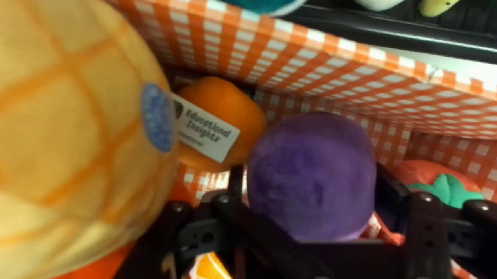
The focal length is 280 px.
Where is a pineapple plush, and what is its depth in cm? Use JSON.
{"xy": [88, 150], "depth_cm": 6.0}
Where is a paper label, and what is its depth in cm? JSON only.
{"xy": [206, 133], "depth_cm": 13.3}
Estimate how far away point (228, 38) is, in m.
0.092
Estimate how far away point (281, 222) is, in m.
0.123
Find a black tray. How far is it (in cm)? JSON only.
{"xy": [456, 34], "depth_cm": 15.5}
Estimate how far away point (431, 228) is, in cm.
9.3
